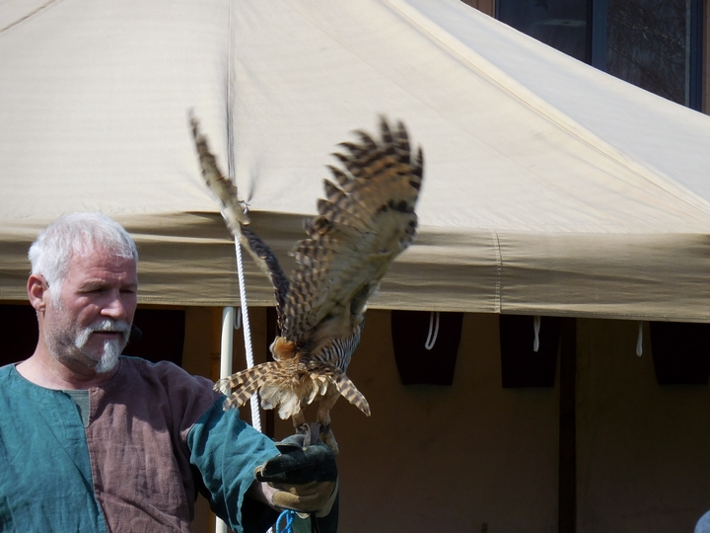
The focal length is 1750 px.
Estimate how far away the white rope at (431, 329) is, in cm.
627.0
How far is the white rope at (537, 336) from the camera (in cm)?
639.6
